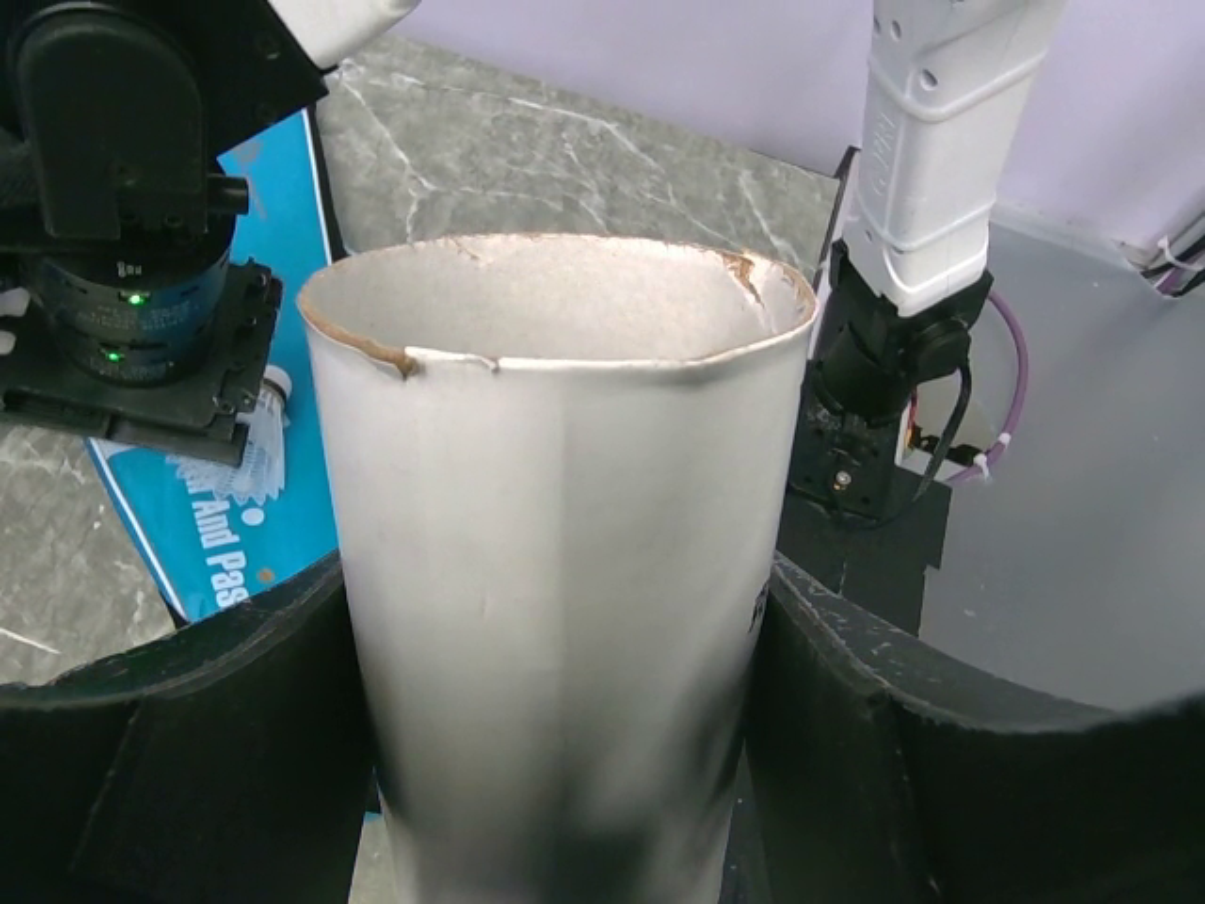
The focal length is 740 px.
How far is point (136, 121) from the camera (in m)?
0.16
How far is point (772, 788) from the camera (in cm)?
11.0
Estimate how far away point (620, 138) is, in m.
0.66
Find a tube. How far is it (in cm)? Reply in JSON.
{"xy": [565, 565], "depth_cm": 8.2}
